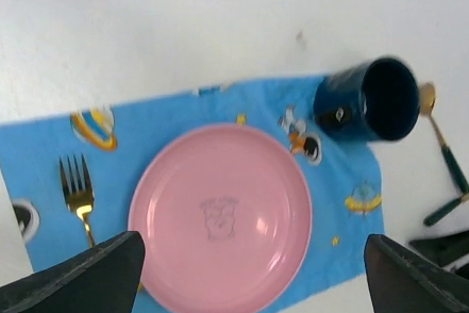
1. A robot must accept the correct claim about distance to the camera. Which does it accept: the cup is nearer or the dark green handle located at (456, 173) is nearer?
The cup is nearer
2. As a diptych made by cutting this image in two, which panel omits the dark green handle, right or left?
Left
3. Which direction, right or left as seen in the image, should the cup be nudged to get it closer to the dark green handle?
Right
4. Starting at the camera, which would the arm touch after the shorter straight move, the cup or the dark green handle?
The cup
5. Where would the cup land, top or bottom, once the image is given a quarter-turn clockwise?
Bottom
